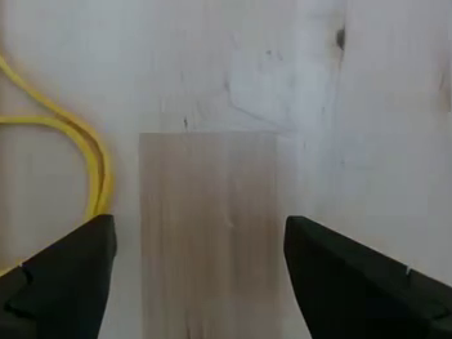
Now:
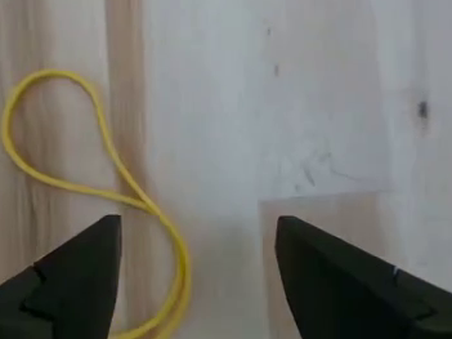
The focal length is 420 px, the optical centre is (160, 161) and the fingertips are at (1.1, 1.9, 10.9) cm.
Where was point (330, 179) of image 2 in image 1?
[226, 114]
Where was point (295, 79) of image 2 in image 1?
out of view
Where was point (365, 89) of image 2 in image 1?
[277, 8]
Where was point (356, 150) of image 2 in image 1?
[259, 81]
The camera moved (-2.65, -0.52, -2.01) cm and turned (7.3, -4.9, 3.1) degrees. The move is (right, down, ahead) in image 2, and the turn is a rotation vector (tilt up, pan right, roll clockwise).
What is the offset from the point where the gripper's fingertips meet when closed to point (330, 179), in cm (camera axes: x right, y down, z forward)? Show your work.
In image 1: (226, 114)
Lens distortion: small
With the camera's turn undone = (226, 114) rotated by (-7.3, 4.9, -3.1) degrees = (262, 163)
Parallax in x = 262 − 330 = -68 px
Pixels from centre = 262 − 160 = 102 px
Depth = (focal length × move right − pixels from centre × move ahead) ÷ parallax = (420 × (-2.65) − 102 × (-2.01)) ÷ (-68) = (-1113 − (-205.02)) ÷ (-68) = -907.98 ÷ (-68) = 13.4 cm
Right of the camera = (x − centre x) × depth ÷ focal length = (330 − 160) × 13.4 ÷ 420 = 5.4 cm
Down from the camera = (y − centre y) × depth ÷ focal length = (179 − 161) × 13.4 ÷ 420 = 0.6 cm
Offset = (right, down, depth) − fingertips = (5.4, 0.6, 13.4) − (1.1, 1.9, 10.9) = (4.3, -1.3, 2.5) cm
Is that point where the fingertips would close? no
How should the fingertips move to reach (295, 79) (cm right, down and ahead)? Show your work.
In image 1: out of view, so can't triangulate
Depth ≈ 13.4 cm
Right of the camera = (x − centre x) × depth ÷ focal length = (295 − 160) × 13.4 ÷ 420 = 4.3 cm
Down from the camera = (y − centre y) × depth ÷ focal length = (79 − 161) × 13.4 ÷ 420 = -2.6 cm
Offset = (right, down, depth) − fingertips = (4.3, -2.6, 13.4) − (1.1, 1.9, 10.9) = (3.2, -4.5, 2.5) cm
Is that point where the fingertips would close? no
